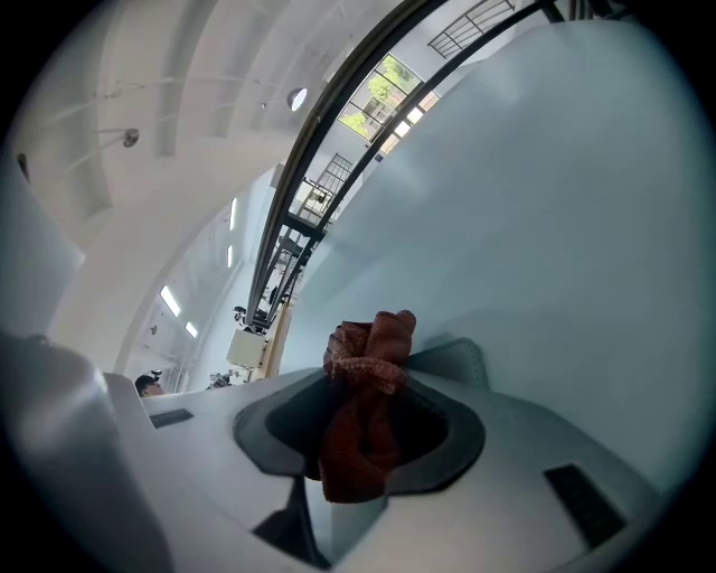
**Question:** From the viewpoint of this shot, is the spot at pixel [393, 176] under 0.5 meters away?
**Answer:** Yep.

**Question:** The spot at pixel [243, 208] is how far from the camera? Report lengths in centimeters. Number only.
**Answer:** 422.2

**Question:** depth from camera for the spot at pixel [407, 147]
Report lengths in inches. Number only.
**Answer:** 12.3

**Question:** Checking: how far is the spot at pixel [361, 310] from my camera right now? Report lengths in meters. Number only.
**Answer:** 0.209

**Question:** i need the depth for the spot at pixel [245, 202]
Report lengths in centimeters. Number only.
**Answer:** 409.6

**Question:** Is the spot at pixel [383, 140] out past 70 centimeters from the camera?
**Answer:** Nope.

